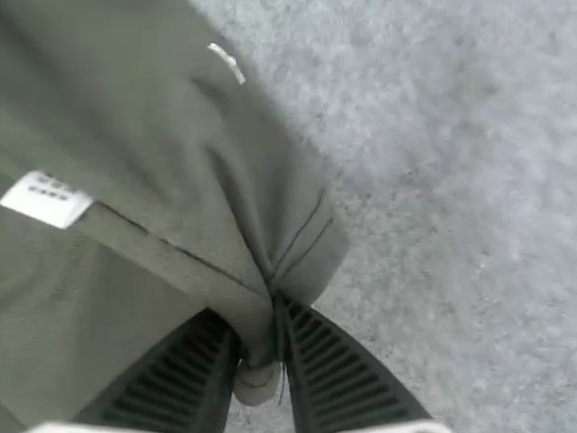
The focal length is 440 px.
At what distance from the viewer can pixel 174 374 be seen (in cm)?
9.3

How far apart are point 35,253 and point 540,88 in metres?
0.249

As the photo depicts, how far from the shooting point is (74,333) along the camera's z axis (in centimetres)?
17.0

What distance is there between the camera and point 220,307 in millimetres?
121

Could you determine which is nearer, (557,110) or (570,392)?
(557,110)

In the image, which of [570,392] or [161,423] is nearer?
[161,423]

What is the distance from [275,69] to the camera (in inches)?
7.56

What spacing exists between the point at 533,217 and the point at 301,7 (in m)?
0.170

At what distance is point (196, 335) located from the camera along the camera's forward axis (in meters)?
0.107

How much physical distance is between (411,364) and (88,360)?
16.2cm

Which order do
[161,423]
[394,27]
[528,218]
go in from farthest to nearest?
[528,218] → [394,27] → [161,423]

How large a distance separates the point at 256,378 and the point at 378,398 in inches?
2.17

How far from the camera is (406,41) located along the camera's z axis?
0.678ft

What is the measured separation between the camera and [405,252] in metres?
0.227

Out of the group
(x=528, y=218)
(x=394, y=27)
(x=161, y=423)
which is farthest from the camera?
(x=528, y=218)

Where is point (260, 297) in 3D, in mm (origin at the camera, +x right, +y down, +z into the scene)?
(-8, 23, 126)

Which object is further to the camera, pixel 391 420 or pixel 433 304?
pixel 433 304

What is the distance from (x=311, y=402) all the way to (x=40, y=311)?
126 millimetres

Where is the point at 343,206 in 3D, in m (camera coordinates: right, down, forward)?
(0.026, -0.005, 0.212)

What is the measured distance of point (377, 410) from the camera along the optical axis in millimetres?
83

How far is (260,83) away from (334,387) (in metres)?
0.138

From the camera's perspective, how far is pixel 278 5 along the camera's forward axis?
188 millimetres

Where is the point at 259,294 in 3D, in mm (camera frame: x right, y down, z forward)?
(-8, 22, 126)
